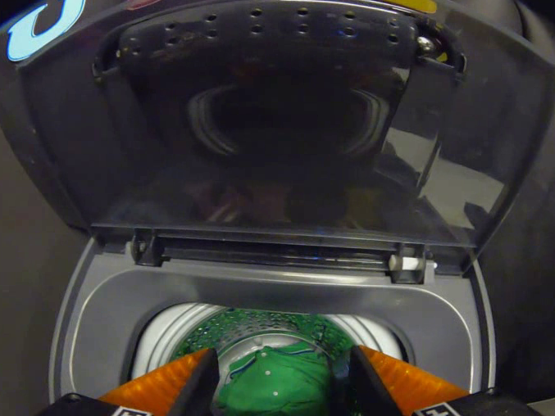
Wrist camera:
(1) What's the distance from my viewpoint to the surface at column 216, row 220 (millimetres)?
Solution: 215
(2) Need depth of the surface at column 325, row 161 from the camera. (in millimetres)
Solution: 169
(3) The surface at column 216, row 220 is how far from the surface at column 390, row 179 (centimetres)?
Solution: 13.8
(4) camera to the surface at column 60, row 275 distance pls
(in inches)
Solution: 8.3
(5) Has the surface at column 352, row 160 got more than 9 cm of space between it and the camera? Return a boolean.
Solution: true
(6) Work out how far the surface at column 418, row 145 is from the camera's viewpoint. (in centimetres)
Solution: 15.1
